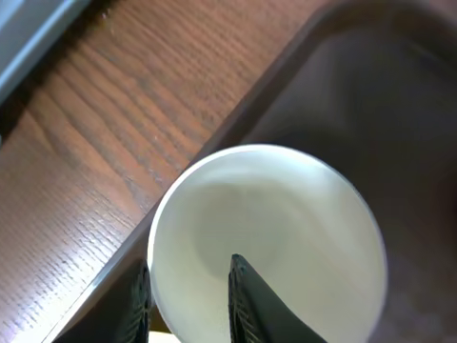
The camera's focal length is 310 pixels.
Question: Is the target, the dark brown serving tray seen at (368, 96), left or right of where the fingers are?
Answer: right

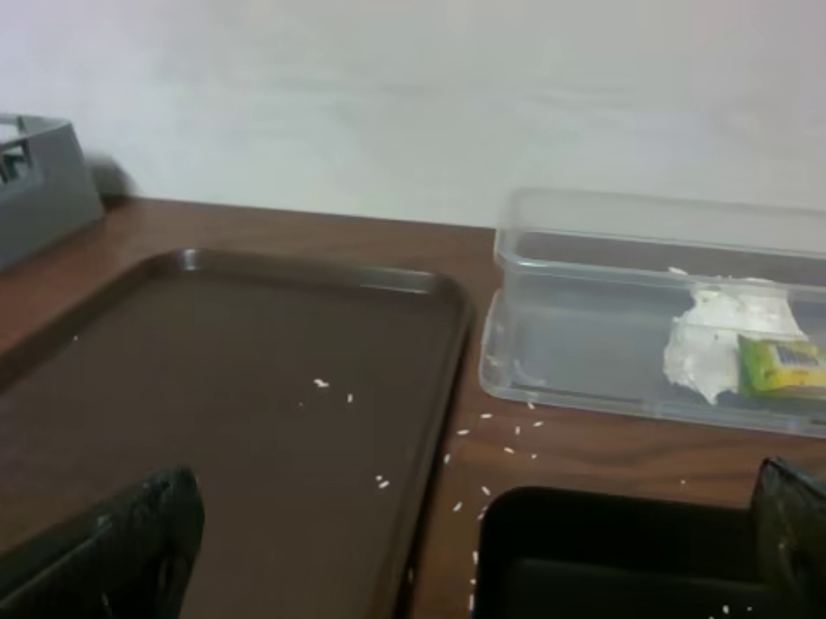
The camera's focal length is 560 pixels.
Question: Is the target, the black tray seen at (166, 379), left or right of where the fingers are?
Answer: left

